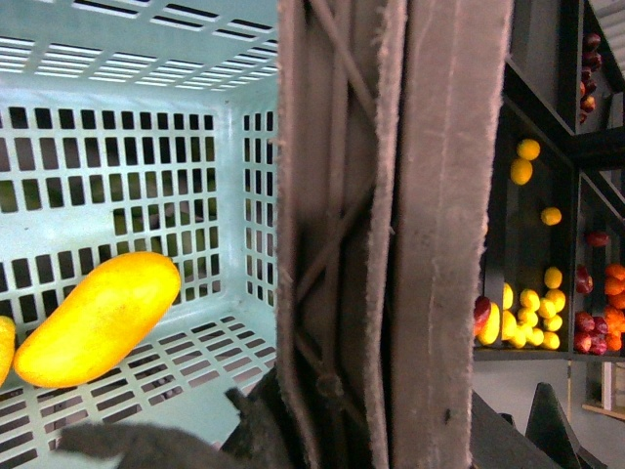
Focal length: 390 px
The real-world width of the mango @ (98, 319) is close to 6cm.
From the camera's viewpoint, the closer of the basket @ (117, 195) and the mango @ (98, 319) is the mango.
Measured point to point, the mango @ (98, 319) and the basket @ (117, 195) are 10cm apart.
